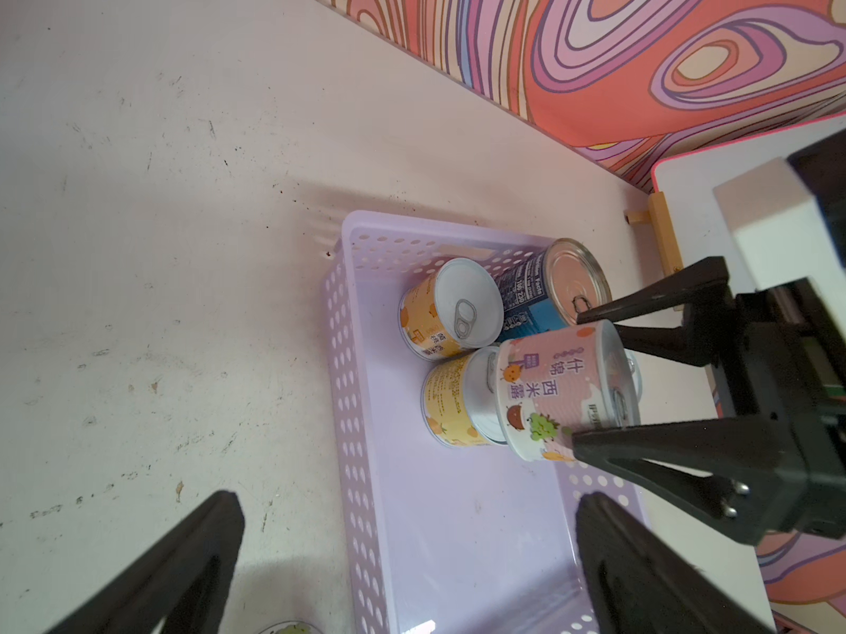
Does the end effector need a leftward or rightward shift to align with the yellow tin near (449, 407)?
The yellow tin near (449, 407)? right.
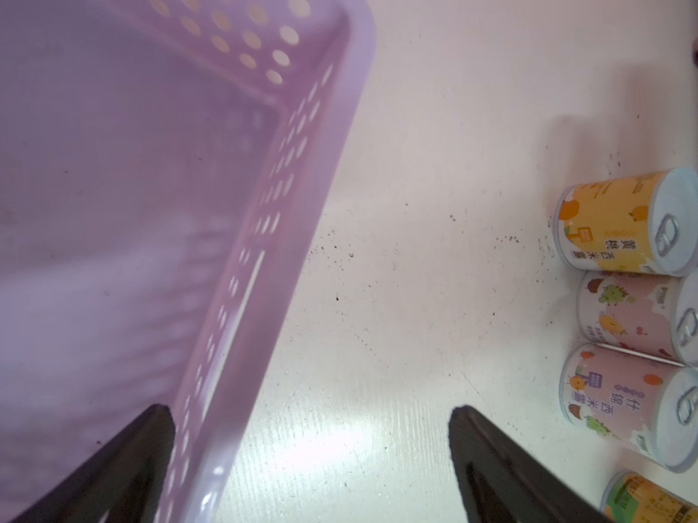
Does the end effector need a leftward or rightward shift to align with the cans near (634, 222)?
The cans near (634, 222)? right.
